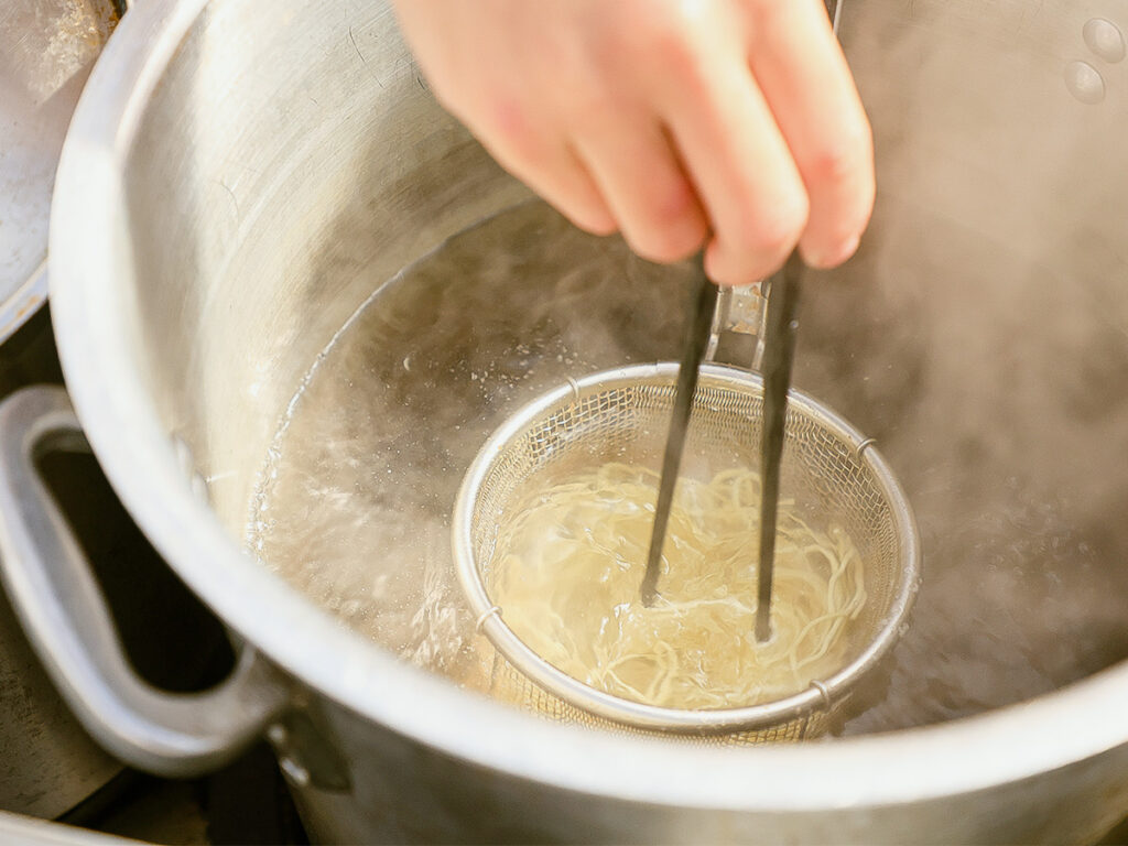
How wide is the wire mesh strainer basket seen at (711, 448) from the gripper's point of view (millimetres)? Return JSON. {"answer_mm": 146}
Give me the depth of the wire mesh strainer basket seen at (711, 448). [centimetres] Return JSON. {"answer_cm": 51.4}
